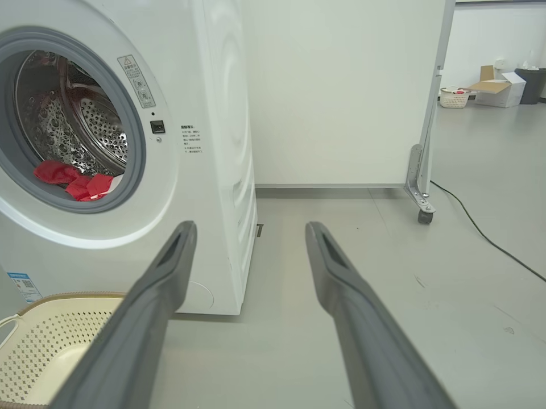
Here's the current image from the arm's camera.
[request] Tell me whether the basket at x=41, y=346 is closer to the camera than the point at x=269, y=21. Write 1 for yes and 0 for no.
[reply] 1
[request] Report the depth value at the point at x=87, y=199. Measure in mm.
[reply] 553 millimetres, roughly.
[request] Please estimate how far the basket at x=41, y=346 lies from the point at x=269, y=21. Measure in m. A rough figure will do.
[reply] About 1.13 metres apart.
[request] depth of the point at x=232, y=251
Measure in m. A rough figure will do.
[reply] The point at x=232, y=251 sits about 0.60 metres away.
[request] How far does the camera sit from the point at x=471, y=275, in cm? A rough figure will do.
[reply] It's about 85 centimetres away.
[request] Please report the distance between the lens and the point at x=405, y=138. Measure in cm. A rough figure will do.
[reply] Its depth is about 113 centimetres.
